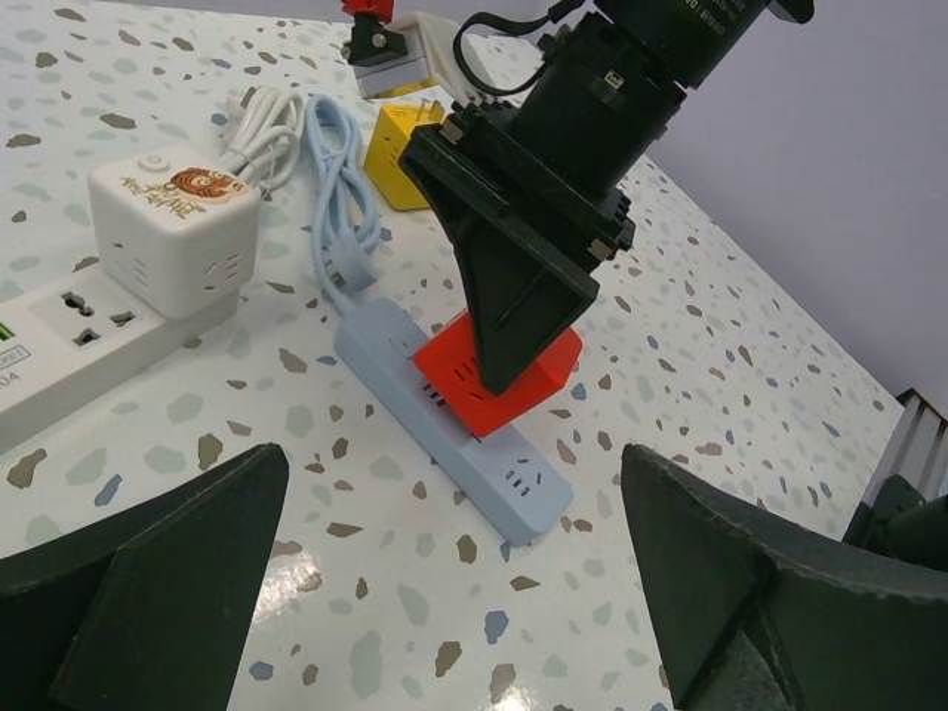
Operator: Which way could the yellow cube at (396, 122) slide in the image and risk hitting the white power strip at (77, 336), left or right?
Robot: left
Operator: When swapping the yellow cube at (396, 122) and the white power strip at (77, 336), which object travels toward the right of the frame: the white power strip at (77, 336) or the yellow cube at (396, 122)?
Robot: the white power strip
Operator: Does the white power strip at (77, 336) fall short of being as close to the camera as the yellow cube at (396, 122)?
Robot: no
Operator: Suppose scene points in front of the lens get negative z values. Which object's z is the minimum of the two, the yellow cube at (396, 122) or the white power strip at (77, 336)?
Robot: the yellow cube
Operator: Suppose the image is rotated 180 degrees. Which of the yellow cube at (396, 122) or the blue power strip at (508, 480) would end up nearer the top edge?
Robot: the blue power strip
